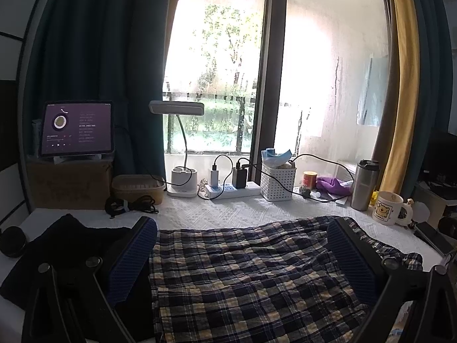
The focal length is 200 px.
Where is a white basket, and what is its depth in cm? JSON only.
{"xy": [272, 191], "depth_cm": 67.3}
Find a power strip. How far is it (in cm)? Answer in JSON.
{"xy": [252, 189], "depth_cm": 71.2}
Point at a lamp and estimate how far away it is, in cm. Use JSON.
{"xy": [186, 189], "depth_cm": 67.6}
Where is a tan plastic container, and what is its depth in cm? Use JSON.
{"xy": [127, 188], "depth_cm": 50.9}
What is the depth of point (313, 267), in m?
0.351
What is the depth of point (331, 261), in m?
0.361
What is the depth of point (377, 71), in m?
0.834
